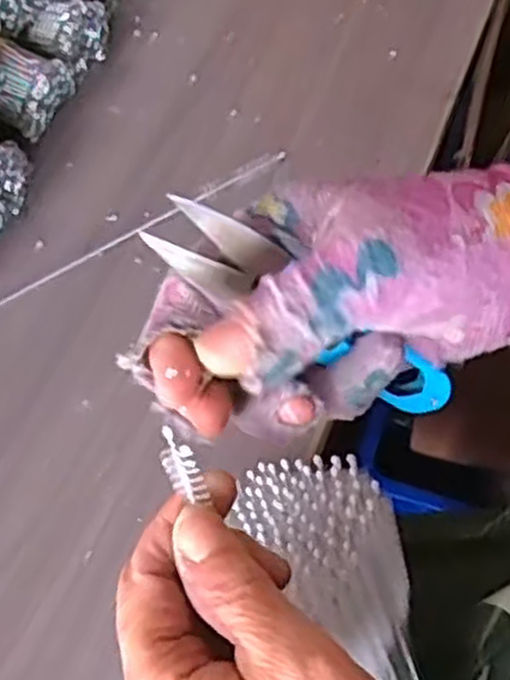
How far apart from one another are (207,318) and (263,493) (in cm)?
9.3

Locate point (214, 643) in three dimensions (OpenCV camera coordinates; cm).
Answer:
(-1.1, 8.4, 22.0)

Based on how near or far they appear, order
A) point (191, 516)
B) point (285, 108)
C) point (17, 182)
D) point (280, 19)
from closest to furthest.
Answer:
point (191, 516)
point (17, 182)
point (285, 108)
point (280, 19)

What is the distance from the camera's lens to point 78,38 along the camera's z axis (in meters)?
0.543

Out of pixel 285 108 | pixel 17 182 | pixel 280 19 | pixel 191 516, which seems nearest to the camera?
pixel 191 516

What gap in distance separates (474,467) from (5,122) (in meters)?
0.597

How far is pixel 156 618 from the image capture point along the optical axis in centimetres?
21.9

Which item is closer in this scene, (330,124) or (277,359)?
(277,359)

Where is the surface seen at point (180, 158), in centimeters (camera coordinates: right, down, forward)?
(-4.7, -11.0, 51.8)

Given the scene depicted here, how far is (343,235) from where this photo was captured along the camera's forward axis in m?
0.243

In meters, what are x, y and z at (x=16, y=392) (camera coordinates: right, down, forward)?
(-0.126, 0.028, 0.426)

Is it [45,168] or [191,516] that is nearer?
[191,516]

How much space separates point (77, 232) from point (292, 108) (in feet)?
0.530

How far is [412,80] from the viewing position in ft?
1.792

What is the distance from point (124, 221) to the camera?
486 millimetres

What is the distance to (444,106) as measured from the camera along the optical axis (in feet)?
1.768

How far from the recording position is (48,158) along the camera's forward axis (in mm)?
520

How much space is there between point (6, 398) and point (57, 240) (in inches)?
4.14

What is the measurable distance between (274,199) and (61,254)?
0.236 m

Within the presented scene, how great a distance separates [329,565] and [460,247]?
0.377ft

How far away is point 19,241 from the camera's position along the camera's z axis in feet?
1.581

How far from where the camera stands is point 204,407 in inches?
10.25

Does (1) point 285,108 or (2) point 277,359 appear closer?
(2) point 277,359
